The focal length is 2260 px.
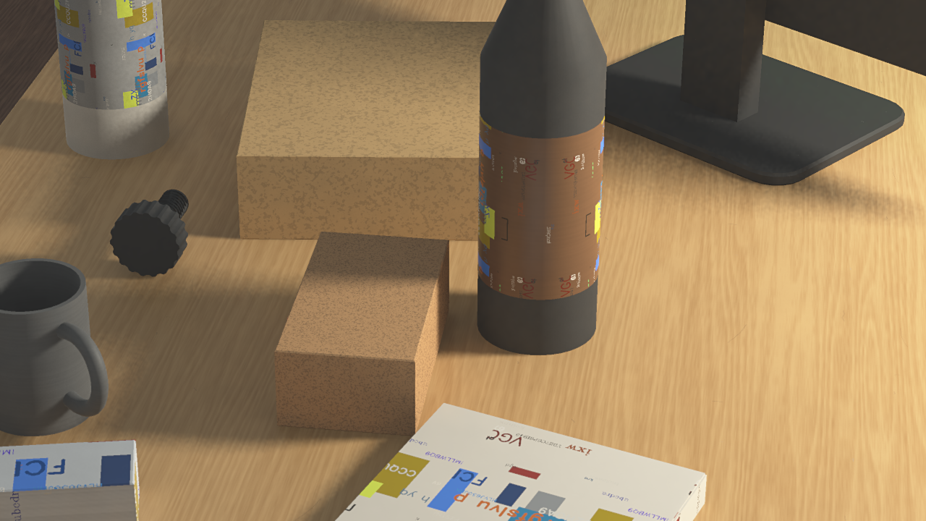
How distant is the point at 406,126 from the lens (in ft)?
5.090

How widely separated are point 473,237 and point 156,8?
0.954 ft

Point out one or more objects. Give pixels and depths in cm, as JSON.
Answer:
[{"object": "mug", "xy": [47, 349], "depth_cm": 130.3}]

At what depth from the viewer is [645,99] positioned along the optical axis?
172.1 centimetres

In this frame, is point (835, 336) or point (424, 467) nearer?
point (424, 467)

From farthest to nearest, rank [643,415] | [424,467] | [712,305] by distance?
1. [712,305]
2. [643,415]
3. [424,467]

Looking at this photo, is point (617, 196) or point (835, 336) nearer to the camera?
point (835, 336)

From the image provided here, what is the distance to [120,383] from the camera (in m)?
1.381

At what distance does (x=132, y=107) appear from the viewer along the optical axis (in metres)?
1.633

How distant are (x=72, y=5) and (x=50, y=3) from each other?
7.331 ft

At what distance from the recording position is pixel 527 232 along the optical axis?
1.371 metres

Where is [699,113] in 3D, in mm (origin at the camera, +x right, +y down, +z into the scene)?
(178, -110, 1699)

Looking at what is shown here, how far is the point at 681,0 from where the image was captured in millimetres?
1920

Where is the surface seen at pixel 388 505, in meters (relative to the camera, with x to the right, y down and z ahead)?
(-0.040, 0.134, 1.235)

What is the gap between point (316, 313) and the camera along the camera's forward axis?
53.22 inches

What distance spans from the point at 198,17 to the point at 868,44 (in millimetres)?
578

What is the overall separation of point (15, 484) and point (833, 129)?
28.35 inches

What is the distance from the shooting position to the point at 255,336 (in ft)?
4.693
